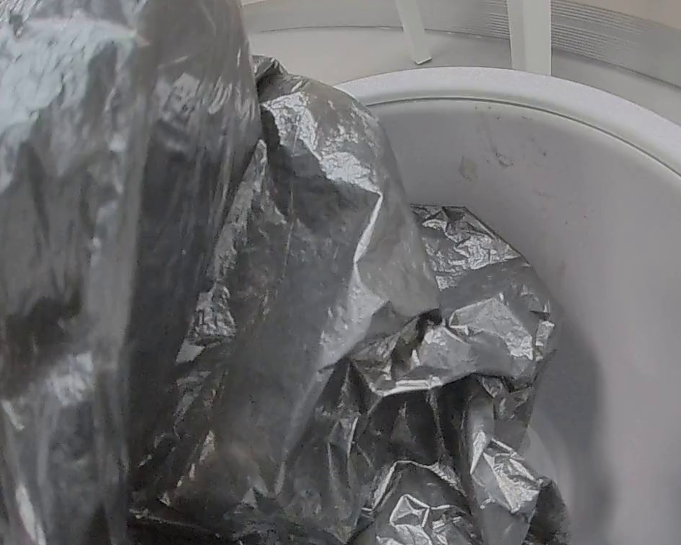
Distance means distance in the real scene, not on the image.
Straight-line distance, pixel (429, 51) to pixel (437, 34): 66 mm.
In this image, the depth of pixel (429, 167) is roughly 128 mm.
The distance between the lens and pixel (606, 61) is 458 mm.
From the viewpoint of this photo, pixel (429, 51) is 612 mm away.
